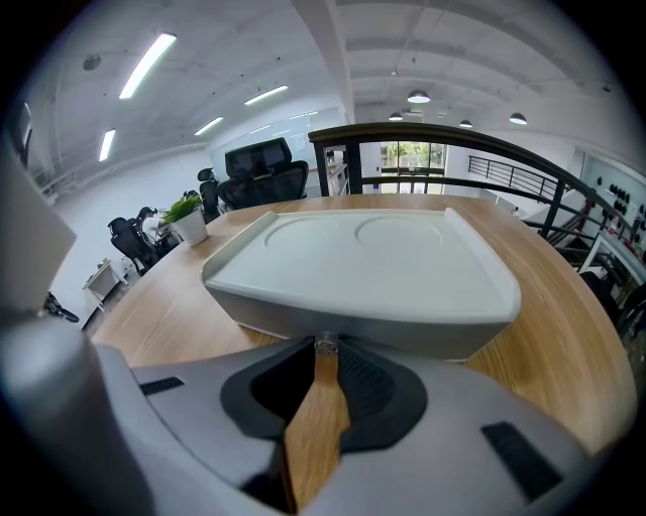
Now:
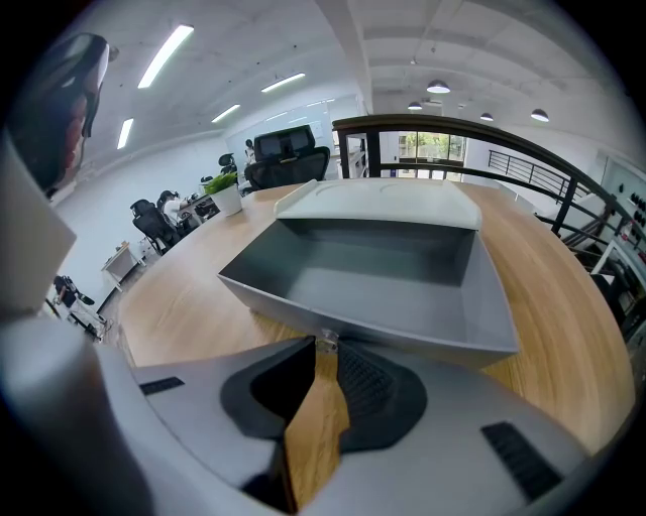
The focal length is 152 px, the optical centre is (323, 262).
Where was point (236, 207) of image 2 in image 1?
[201, 235]
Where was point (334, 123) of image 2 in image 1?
[311, 134]
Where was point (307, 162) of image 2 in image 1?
[285, 177]
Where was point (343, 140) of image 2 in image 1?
[321, 153]
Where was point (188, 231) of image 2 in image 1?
[166, 250]
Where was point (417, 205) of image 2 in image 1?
[416, 271]
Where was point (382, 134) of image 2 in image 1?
[362, 145]
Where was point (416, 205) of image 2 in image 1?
[414, 271]
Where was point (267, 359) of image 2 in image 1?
on the gripper
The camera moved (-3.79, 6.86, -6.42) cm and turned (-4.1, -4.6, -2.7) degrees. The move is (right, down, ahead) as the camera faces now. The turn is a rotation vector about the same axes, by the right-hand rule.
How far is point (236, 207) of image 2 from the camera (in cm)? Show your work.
In image 1: (201, 235)
Lens distortion: too large to triangulate
Depth by eye ≈ 52.0 cm
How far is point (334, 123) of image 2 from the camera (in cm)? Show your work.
In image 1: (311, 134)
Lens distortion: too large to triangulate
Depth by eye ≈ 56.7 cm
